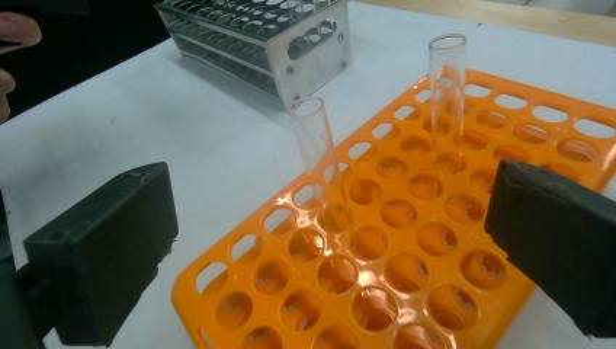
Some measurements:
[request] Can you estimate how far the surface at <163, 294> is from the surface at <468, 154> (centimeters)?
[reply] 21.1 centimetres
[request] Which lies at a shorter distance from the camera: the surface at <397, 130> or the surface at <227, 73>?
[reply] the surface at <397, 130>
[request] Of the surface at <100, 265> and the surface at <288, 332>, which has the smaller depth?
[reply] the surface at <100, 265>
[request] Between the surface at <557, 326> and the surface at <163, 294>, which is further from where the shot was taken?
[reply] the surface at <163, 294>
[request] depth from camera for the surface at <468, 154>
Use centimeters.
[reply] 17.6 centimetres
